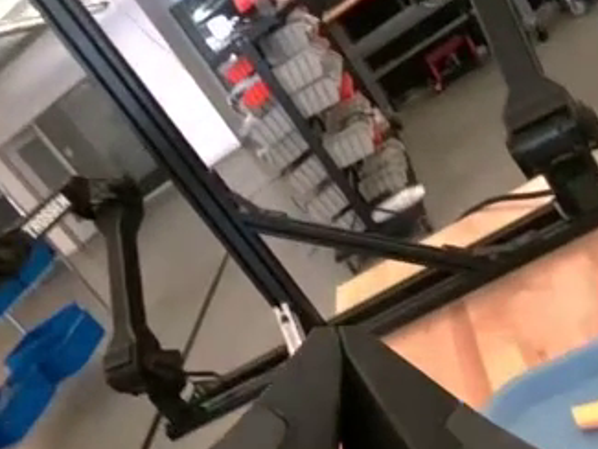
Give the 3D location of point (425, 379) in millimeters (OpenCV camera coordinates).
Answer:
(17, 21, 81)

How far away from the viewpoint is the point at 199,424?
2.709ft

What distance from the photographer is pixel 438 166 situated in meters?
3.07

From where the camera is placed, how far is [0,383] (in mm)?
3200

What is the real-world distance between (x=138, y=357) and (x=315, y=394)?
738 millimetres

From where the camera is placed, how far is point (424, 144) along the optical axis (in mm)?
3447

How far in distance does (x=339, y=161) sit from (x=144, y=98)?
2.04m

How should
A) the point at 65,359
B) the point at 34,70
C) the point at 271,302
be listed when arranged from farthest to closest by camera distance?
the point at 34,70 > the point at 65,359 > the point at 271,302

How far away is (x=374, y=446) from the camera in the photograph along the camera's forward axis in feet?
0.25

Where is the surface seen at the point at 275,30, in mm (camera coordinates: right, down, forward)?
(-101, -788, 2447)

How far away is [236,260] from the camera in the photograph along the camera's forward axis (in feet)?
2.32

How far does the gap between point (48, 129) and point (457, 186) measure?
322.9cm

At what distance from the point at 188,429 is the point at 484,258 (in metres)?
0.47

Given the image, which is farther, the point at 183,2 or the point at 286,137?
the point at 183,2

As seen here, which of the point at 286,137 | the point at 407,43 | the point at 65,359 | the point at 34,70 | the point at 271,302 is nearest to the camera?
the point at 271,302

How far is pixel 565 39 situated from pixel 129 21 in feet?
10.02

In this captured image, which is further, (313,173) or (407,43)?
(407,43)

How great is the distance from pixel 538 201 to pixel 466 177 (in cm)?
208.3

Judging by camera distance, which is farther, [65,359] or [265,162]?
[65,359]

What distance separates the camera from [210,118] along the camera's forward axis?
478.8cm

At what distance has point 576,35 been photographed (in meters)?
3.39

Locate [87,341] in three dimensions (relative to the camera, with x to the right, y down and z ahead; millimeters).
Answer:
(-1209, 667, 3313)

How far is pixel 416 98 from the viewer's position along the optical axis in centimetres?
424.1
